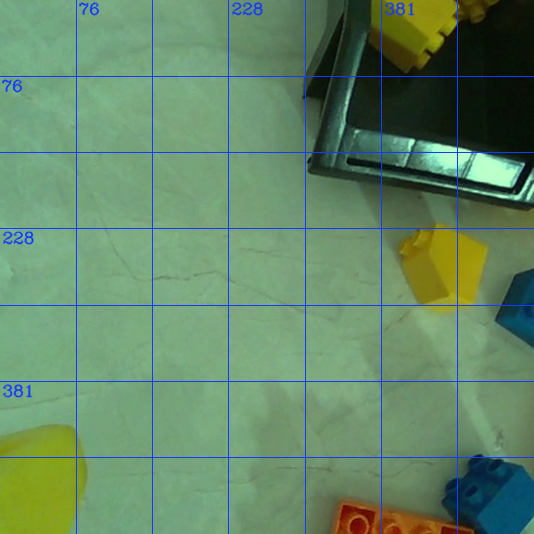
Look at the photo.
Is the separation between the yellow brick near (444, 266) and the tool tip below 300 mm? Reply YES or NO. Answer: YES
